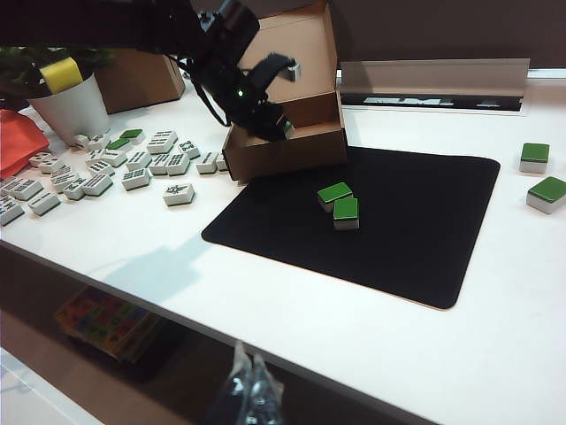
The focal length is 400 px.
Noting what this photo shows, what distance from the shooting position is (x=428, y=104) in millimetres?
780

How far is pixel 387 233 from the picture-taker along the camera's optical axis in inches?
20.61

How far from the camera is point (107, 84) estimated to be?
3.429 feet

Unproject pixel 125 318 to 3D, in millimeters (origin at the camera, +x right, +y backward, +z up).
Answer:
(-533, -1321, -350)

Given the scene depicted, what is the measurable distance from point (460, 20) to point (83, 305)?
139.1cm

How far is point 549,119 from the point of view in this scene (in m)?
0.65

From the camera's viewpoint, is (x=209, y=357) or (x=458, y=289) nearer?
(x=458, y=289)

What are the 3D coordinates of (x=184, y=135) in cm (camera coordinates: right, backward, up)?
(-23.1, -89.7, 16.8)

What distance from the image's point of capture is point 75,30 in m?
0.42

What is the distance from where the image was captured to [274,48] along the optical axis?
0.82 m

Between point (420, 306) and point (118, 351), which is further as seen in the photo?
point (118, 351)

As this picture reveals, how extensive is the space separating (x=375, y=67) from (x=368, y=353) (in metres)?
0.65

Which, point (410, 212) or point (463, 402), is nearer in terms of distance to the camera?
point (463, 402)

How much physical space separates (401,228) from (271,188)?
0.23 metres

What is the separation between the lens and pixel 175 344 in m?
1.43

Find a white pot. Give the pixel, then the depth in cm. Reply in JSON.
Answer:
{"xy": [67, 105], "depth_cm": 90.6}

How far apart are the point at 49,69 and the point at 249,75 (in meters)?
0.54

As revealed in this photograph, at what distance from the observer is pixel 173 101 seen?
3.546 feet
